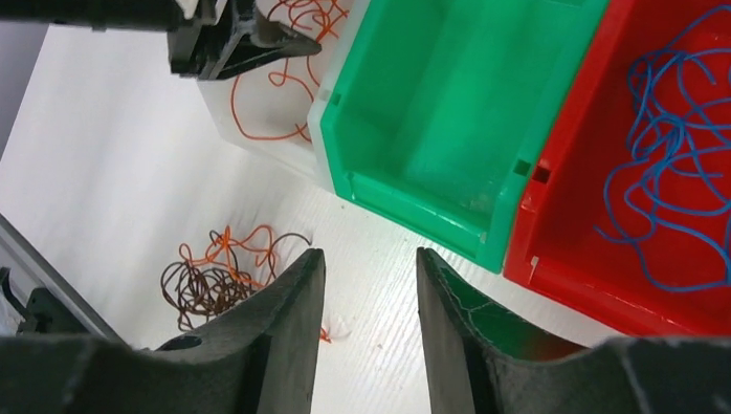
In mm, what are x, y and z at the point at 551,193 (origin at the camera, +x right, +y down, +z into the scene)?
(86, -6, 206)

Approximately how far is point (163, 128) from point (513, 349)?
44.5 cm

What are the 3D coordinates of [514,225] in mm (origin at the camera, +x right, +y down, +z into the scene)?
(73, 9, 218)

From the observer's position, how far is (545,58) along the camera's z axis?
28.1 centimetres

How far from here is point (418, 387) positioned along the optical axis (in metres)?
0.30

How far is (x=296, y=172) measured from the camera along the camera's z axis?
327 millimetres

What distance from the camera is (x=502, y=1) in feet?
0.97

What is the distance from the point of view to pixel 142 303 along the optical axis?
436 mm

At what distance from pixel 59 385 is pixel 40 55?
2.235ft

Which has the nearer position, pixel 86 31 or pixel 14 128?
pixel 86 31

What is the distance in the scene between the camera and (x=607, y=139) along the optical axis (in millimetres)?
255

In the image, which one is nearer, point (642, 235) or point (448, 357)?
point (448, 357)

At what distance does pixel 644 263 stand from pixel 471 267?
9.8 centimetres

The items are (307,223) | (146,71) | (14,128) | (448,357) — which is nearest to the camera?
(448,357)

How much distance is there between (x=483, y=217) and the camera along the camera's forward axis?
11.26 inches

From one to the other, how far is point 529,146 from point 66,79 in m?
0.55

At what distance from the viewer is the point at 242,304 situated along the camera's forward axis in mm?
97

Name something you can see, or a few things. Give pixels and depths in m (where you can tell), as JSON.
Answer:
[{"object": "red box", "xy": [601, 299], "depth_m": 0.219}, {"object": "blue cables", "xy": [707, 152]}, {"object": "bench", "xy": [110, 161], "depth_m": 0.477}]
